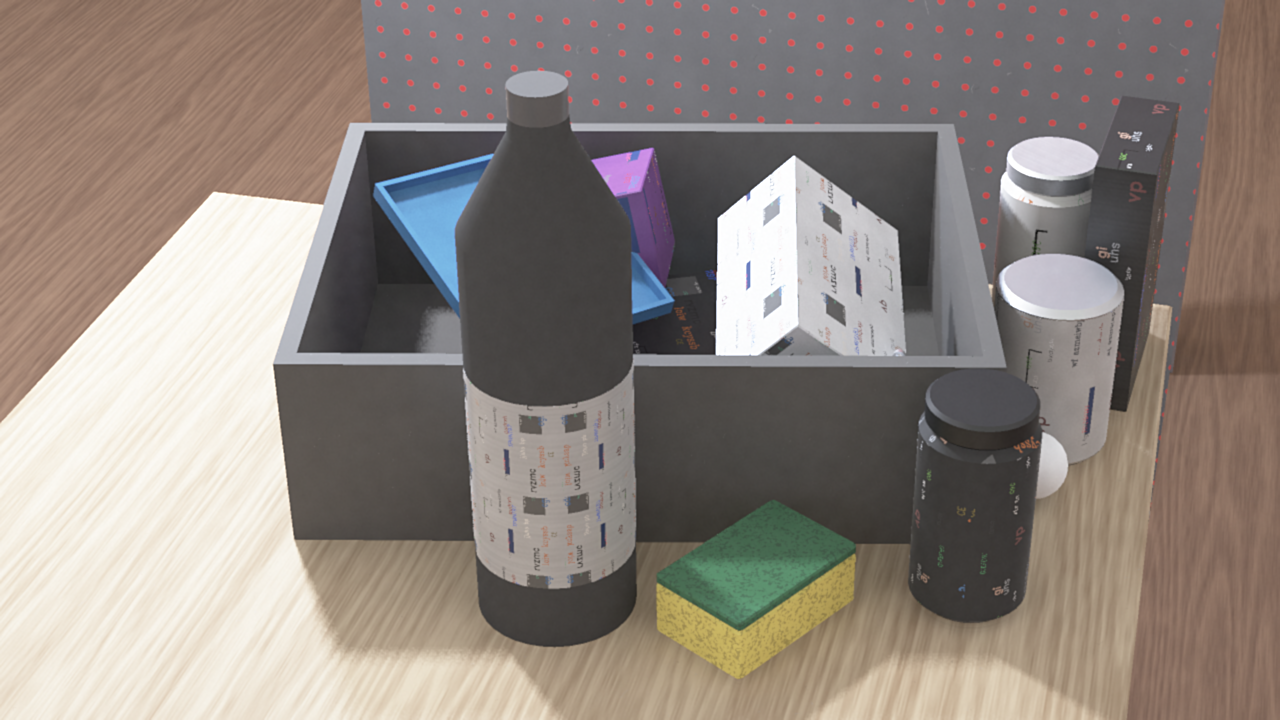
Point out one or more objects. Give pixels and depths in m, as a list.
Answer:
- box (1132, 221): 1.277 m

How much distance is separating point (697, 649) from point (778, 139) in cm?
40.8

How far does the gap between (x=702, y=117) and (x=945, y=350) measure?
55.0 centimetres

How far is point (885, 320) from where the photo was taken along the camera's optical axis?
126.1cm

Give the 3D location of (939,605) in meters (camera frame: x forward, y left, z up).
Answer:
(1.166, -0.162, -0.133)

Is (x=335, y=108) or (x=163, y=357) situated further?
(x=335, y=108)

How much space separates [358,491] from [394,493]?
0.067ft

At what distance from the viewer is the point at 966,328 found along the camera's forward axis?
125.4 centimetres

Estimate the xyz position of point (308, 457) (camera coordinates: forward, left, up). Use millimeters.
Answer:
(1213, 186, -55)

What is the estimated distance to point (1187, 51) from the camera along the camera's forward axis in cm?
171.1

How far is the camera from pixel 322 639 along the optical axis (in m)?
1.167

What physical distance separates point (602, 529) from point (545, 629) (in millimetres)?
68

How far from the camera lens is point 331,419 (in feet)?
3.932

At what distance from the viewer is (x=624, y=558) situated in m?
1.155

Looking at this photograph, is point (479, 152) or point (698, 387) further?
point (479, 152)

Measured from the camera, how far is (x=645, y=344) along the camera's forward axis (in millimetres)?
1341

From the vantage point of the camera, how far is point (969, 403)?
1120 millimetres

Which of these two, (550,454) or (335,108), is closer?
(550,454)
